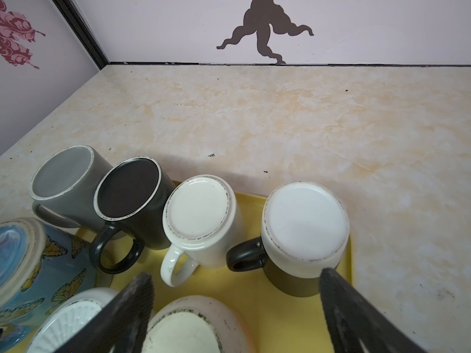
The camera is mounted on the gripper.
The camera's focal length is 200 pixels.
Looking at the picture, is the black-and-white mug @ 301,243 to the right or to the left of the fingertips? Right.
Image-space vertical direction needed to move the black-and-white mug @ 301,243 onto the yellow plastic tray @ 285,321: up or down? Down.
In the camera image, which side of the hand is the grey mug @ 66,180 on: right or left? Left.
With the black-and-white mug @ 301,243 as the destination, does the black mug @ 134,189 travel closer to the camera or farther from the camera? Closer.
